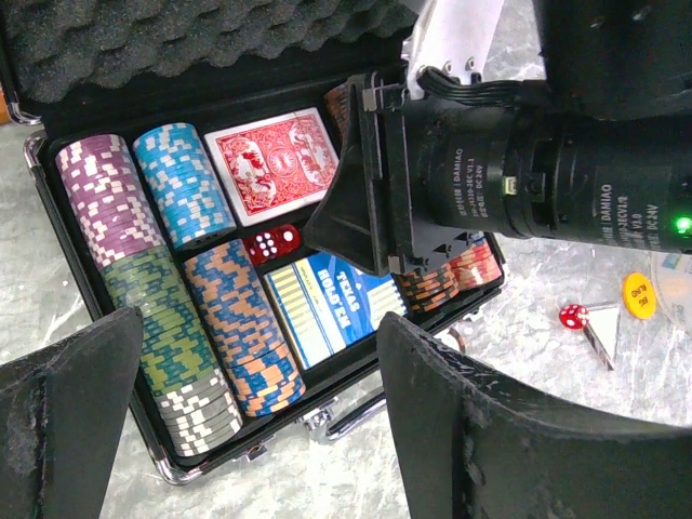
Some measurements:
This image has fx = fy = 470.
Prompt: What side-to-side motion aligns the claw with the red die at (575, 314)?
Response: 0.283 meters right

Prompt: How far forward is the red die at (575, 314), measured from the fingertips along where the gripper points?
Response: ~0.157 meters

